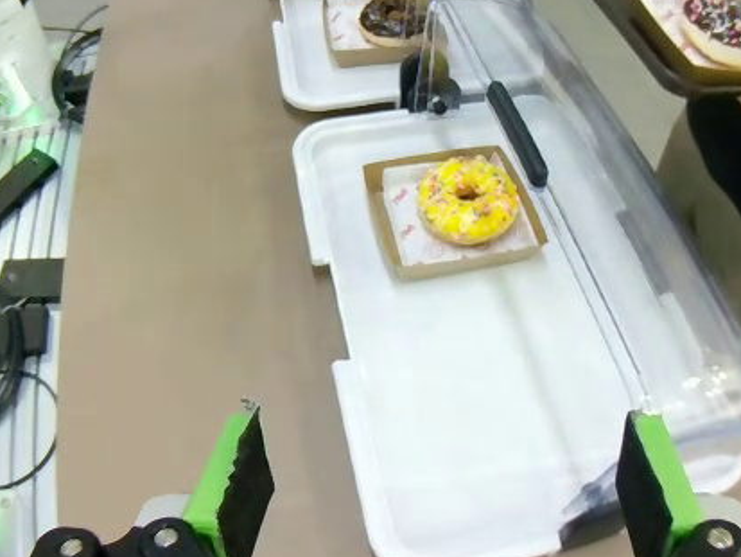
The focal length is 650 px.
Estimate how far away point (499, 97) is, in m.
0.429
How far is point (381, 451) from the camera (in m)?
0.473
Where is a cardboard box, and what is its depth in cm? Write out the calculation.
Position in the image: (474, 257)
Endpoints: (375, 225), (529, 197)
Apparent size = sqrt((529 - 375)**2 + (225 - 197)**2) = 157 px
True size ~ 14.6 cm
Depth = focal length * true size / apparent size = 650 * 14.6 / 157 = 60.4 cm
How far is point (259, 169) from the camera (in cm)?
65.7
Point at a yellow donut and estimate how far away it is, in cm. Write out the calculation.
Position in the image: (467, 198)
Endpoints: (418, 201), (519, 201)
Apparent size = 519 - 418 = 101 px
True size ~ 9.3 cm
Depth = focal length * true size / apparent size = 650 * 9.3 / 101 = 59.9 cm
